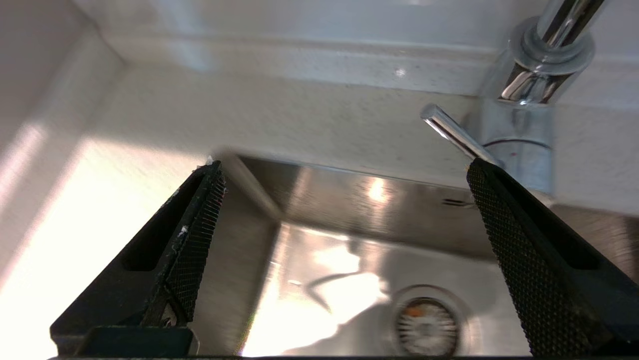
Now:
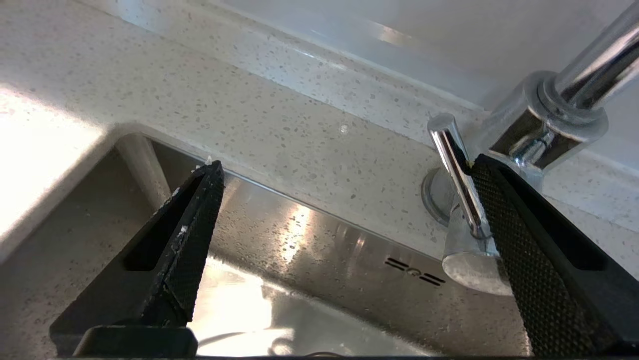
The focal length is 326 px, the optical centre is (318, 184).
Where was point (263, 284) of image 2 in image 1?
[357, 240]
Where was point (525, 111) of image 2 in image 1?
[515, 64]
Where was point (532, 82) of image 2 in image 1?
[517, 35]
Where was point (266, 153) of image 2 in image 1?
[323, 142]
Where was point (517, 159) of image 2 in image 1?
[523, 101]
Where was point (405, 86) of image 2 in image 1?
[422, 52]
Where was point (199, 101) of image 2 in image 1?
[262, 116]
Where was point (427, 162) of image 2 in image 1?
[459, 110]
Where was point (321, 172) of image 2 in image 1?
[369, 146]
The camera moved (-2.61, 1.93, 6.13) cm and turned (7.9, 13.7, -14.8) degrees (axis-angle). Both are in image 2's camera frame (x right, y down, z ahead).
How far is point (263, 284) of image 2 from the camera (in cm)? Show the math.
In image 1: (357, 240)
Lens distortion: small
With the camera's turn undone = (357, 240) rotated by (-7.9, -13.7, 14.8) degrees = (257, 286)
Shift in x = 257 − 263 = -6 px, too small to triangulate
Depth by eye ≈ 41.6 cm
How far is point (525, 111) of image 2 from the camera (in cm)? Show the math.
In image 1: (515, 64)
Lens distortion: small
With the camera's turn undone = (515, 64) rotated by (-7.9, -13.7, 14.8) degrees = (432, 160)
Shift in x = 432 − 525 = -93 px
Pixels from centre = 432 − 318 = 114 px
Depth = (focal length × move right − pixels from centre × move ahead) / shift = (326 × (-2.61) − 114 × 6.13) / (-93) = (-850.86 − 698.82) / (-93) = -1549.68 / (-93) = 16.7 cm
